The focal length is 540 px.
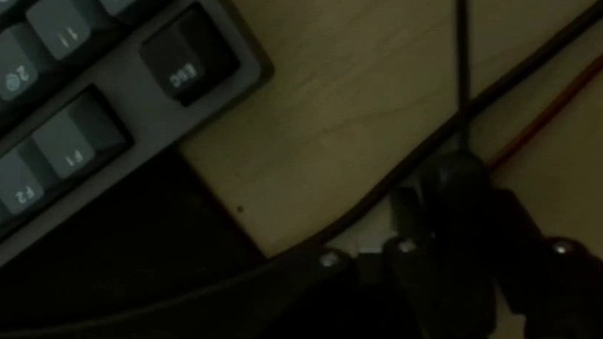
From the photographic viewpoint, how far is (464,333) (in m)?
0.089

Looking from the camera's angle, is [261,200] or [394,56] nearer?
[394,56]

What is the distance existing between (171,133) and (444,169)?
75 millimetres

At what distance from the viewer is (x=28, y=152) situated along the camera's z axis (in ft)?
0.501

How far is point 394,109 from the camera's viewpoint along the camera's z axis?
0.164 m

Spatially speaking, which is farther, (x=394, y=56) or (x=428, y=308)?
(x=394, y=56)

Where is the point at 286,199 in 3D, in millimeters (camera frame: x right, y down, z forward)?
(-5, 10, 181)

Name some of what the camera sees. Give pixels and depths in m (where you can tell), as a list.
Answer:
- dark block (460, 205): 0.144 m
- thin cord (461, 28)

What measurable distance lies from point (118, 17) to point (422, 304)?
99 mm

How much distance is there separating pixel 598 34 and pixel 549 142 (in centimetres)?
3.4

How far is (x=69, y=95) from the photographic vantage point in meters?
0.156

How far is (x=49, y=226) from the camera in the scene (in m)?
0.165

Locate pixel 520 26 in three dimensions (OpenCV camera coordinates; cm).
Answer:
(6.3, -4.2, 14.9)

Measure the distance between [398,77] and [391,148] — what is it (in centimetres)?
2.3

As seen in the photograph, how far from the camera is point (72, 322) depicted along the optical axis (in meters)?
0.207

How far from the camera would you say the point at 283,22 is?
0.535 feet

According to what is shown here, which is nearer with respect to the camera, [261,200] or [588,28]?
[588,28]

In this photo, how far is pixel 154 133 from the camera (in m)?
0.152
